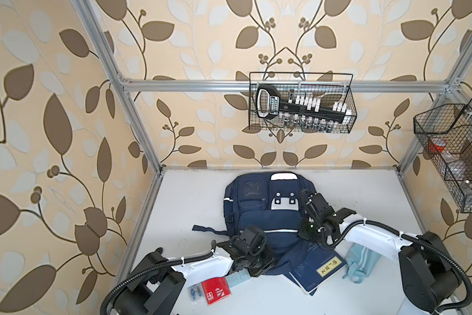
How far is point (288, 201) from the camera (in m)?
1.047
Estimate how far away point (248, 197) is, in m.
1.076
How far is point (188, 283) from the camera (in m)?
0.506
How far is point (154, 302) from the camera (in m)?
0.445
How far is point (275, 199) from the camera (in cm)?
105.7
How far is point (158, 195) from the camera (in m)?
1.148
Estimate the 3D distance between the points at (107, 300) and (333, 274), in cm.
68.6
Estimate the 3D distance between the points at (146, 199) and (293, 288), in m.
0.773
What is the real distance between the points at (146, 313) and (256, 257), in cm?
36.5
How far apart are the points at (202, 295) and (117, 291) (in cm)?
47.6
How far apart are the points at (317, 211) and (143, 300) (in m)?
0.477
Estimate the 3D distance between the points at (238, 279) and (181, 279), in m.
0.442
